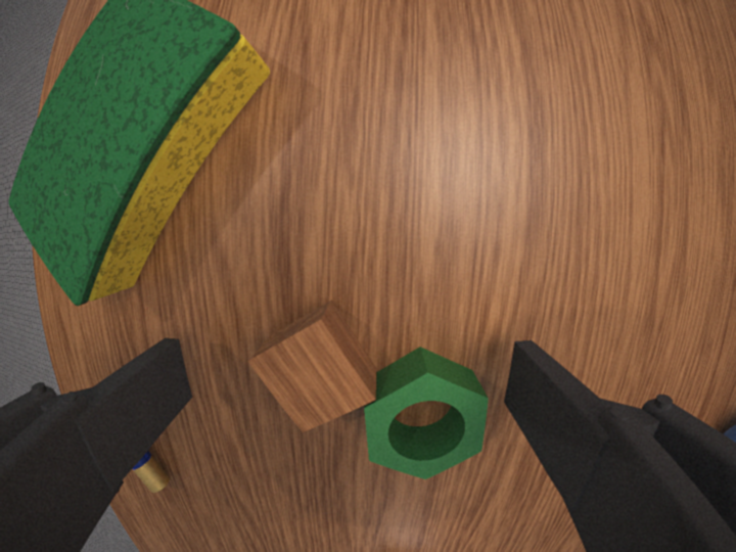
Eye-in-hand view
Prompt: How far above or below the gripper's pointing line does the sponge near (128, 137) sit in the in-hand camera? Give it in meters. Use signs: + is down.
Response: -0.075

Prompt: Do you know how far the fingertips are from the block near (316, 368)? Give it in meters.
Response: 0.011

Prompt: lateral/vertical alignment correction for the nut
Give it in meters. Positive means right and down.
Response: (+0.032, +0.028)

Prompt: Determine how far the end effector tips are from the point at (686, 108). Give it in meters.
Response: 0.193

